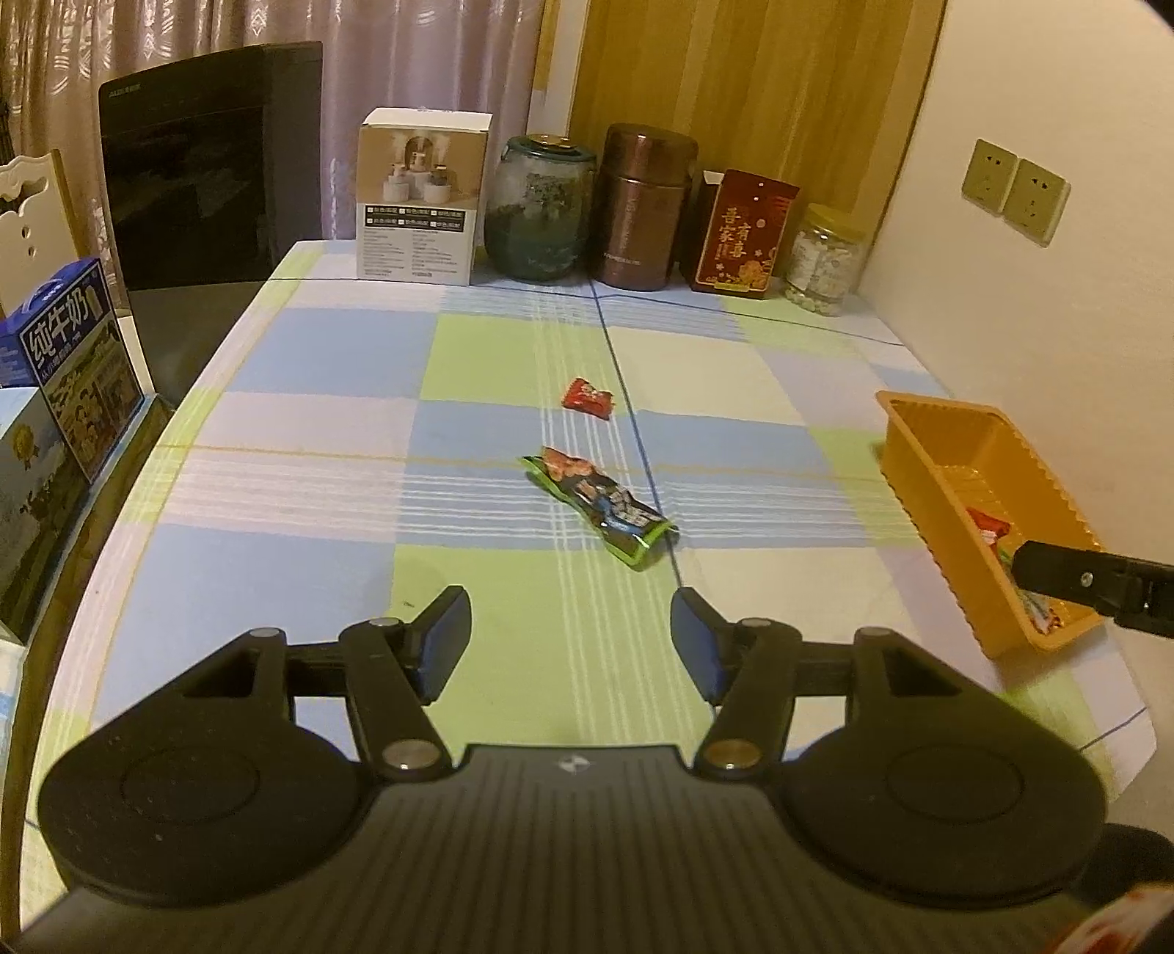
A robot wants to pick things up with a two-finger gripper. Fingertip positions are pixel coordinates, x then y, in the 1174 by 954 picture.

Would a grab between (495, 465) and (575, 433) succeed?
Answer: No

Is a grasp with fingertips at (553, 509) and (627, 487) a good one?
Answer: Yes

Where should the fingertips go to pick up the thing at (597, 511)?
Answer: [[558, 525], [634, 481]]

